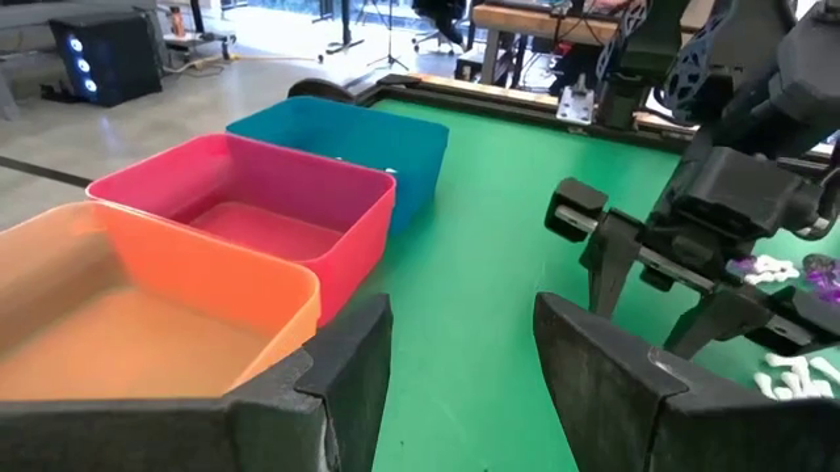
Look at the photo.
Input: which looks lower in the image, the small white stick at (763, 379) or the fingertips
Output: The small white stick at (763, 379)
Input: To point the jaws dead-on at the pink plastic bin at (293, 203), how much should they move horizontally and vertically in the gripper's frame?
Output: 5.0 in left; 1.7 in down
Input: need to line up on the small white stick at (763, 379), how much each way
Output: 8.6 in right; 5.1 in down
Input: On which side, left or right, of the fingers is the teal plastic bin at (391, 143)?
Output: Left
